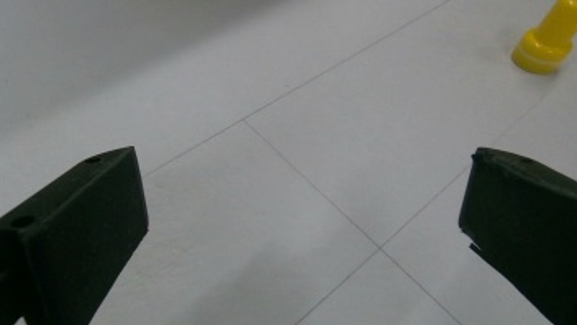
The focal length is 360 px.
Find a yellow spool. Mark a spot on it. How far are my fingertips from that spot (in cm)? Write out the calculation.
Where the fingertips would meet: pixel (294, 181), depth: about 10.8 cm
Yellow spool: pixel (545, 45), depth: about 19.6 cm
Ahead = object depth - fingertip depth = 19.6 - 10.8 = 8.8 cm
Right of the fingertips: about 14.3 cm
Down from the fingertips: about -8.0 cm
Total distance = sqrt(ahead^2 + right^2 + down^2) = sqrt(8.8^2 + 14.3^2 + (-8.0)^2) = 18.6 cm
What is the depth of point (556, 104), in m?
0.20
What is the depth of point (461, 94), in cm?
19.7
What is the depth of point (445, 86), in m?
0.20
